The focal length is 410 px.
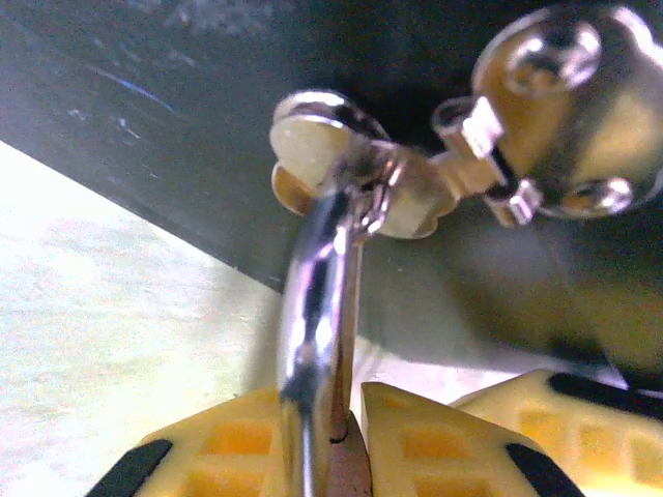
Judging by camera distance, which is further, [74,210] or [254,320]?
[254,320]

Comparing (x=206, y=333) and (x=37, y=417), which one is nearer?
(x=37, y=417)

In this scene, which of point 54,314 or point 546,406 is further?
point 546,406

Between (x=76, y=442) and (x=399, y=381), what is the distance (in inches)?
4.19

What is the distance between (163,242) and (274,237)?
0.025m

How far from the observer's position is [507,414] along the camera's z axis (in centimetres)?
9.9

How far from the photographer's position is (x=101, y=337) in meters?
0.076

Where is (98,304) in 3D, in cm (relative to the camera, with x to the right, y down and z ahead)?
(-4.4, 1.1, 7.6)

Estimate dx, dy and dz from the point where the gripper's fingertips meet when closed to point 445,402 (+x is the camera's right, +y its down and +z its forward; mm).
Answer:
(49, 38, 82)

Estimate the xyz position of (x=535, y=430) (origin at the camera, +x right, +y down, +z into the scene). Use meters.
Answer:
(0.049, 0.044, 0.097)

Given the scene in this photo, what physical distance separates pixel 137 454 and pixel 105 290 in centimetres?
3.2

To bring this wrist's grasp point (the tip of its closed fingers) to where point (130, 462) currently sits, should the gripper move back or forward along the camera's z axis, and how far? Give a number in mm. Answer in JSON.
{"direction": "back", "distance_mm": 37}

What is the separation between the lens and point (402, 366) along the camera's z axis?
15.2 centimetres

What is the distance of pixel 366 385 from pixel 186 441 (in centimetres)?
3.8

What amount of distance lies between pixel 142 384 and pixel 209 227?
3.4cm

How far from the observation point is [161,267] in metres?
0.085

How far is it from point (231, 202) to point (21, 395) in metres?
0.047

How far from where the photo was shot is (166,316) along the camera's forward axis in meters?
0.086

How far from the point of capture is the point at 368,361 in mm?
136

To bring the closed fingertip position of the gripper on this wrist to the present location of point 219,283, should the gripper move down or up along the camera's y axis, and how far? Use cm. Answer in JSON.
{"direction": "up", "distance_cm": 2.2}

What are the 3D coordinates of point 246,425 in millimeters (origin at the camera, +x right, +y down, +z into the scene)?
(-15, 31, 71)

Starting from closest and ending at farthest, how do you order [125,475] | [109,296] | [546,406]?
[125,475], [109,296], [546,406]

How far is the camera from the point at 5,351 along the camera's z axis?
0.065 m

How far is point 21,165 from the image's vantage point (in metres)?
0.068

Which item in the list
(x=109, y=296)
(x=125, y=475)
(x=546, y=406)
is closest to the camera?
(x=125, y=475)

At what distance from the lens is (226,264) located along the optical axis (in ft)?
0.320

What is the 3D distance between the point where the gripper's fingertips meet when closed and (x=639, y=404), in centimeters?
7.4
